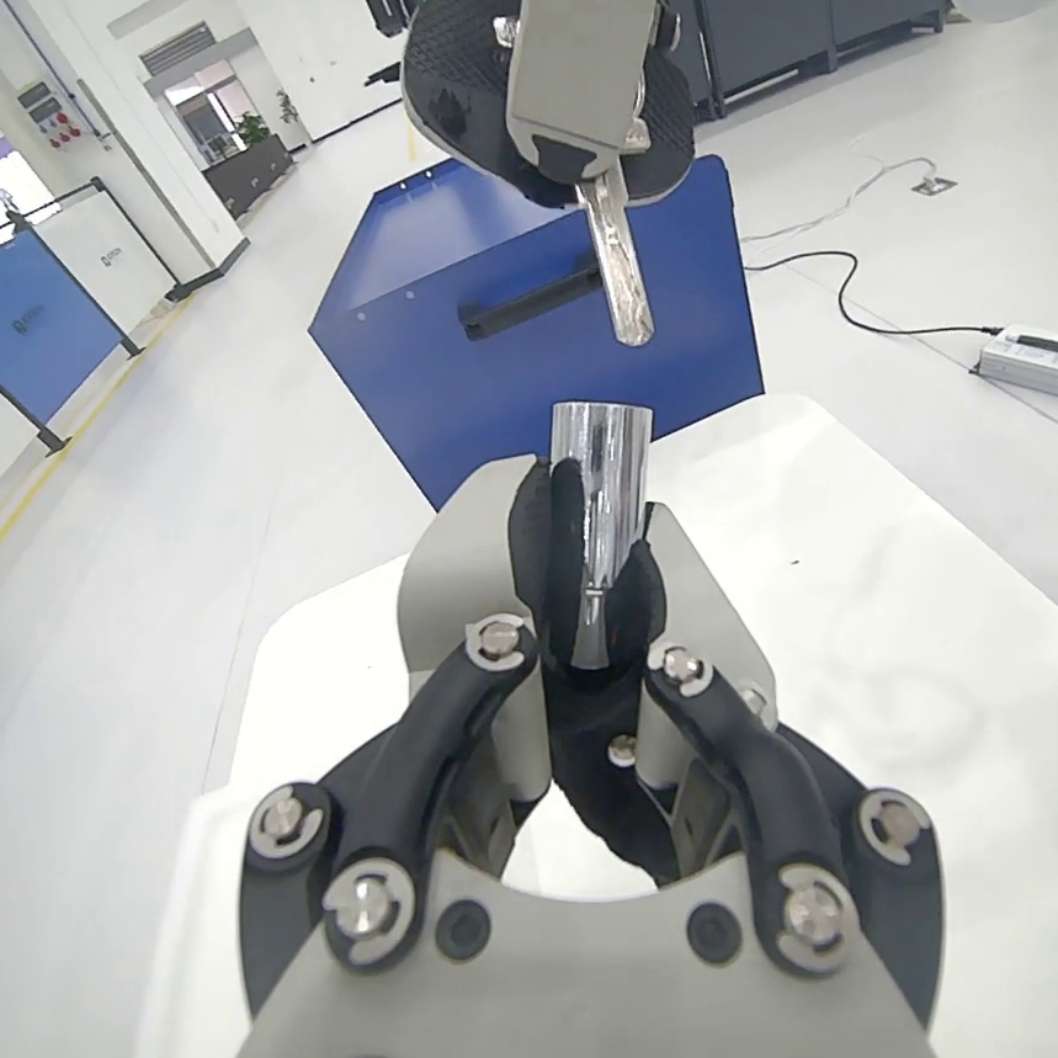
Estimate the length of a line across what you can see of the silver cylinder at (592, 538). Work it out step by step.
Real span ≈ 5.0 cm
Edges: (583, 666), (603, 403)
Span in pixels = √((603 − 583)² + (666 − 403)²) = 264 px
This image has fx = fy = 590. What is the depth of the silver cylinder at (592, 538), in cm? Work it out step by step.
Distance = focal length × real span ÷ span in pixels = 590 × 5.0 ÷ 264 = 11.2 cm
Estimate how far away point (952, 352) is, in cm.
148.6
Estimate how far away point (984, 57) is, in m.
2.99
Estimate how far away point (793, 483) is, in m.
0.50
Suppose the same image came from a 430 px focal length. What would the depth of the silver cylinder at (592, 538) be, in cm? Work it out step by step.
Distance = focal length × real span ÷ span in pixels = 430 × 5.0 ÷ 264 = 8.1 cm
